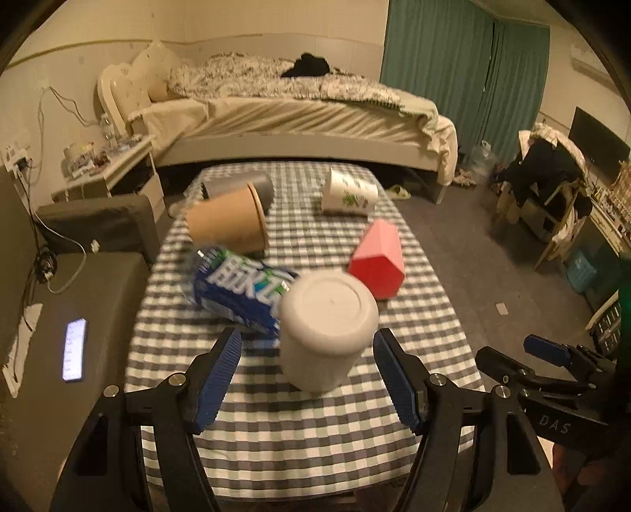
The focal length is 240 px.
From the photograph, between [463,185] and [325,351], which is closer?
[325,351]

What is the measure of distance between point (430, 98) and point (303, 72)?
1.870 meters

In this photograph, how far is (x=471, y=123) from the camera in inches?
90.16

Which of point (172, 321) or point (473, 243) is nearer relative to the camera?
point (172, 321)

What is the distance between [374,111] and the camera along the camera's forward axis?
105.5 cm

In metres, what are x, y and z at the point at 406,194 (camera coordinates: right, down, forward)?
(0.668, -0.503, 1.474)

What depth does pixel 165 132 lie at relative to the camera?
3.235 ft

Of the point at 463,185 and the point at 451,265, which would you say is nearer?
the point at 451,265

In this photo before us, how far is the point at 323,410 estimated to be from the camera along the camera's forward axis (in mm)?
194

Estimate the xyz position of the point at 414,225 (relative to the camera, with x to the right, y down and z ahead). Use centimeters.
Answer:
(62.0, -25.6, 128.7)

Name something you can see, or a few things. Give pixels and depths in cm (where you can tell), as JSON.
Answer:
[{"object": "brown paper cup", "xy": [227, 224], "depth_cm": 25.8}, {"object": "checked tablecloth", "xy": [300, 418], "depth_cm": 18.7}, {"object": "blue can", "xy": [237, 293], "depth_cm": 20.3}, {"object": "pink faceted cup", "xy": [379, 262], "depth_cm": 24.4}, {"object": "grey cup", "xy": [241, 185]}, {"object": "white cup", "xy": [325, 329], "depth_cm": 14.2}]

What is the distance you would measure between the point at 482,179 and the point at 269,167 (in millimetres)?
2510

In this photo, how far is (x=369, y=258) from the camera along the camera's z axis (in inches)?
9.65

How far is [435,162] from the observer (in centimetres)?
125.3

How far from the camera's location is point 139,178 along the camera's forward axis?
101.6 centimetres

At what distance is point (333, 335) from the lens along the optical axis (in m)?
0.140

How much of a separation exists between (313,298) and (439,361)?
18.1 centimetres

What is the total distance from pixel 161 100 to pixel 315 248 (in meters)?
1.600
